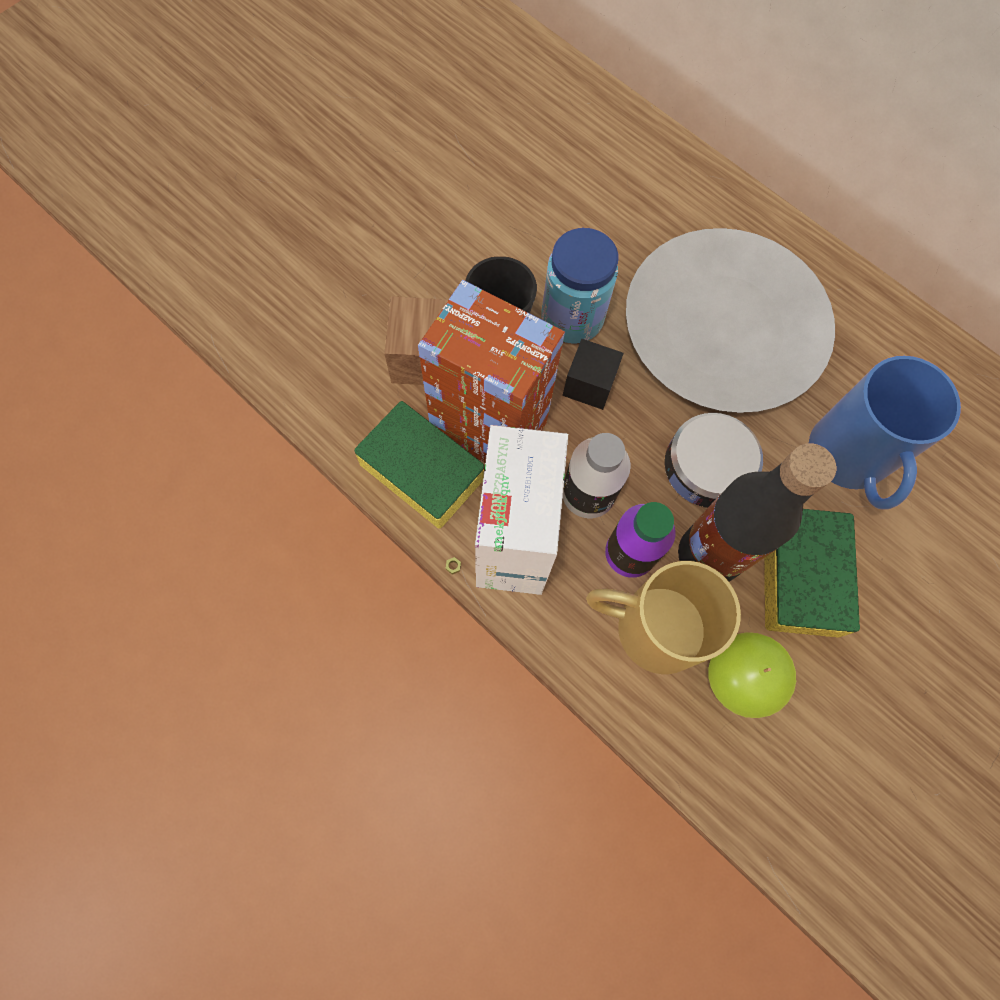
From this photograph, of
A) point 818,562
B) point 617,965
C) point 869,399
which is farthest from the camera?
point 617,965

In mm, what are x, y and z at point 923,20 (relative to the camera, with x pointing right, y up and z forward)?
(395, 447, 723)

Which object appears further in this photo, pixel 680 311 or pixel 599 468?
pixel 680 311

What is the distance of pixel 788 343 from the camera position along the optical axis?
77.9 centimetres

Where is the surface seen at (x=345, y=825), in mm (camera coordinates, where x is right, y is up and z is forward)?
(-286, -603, 1436)

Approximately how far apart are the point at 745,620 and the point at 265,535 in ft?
3.780

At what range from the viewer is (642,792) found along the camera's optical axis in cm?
146.7

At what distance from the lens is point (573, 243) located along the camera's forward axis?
690mm

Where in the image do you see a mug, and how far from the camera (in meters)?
(901, 409), 0.714 meters

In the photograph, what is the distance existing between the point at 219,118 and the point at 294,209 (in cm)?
15.0

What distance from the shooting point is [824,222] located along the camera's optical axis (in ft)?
3.184

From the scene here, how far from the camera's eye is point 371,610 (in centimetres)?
156.2

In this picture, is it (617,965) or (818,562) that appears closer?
(818,562)

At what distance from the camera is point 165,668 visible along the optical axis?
151.7 centimetres

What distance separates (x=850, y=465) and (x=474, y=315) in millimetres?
369

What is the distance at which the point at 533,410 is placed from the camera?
640 mm

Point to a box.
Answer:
[520, 509]

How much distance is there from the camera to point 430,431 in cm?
70.6

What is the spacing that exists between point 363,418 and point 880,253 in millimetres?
664
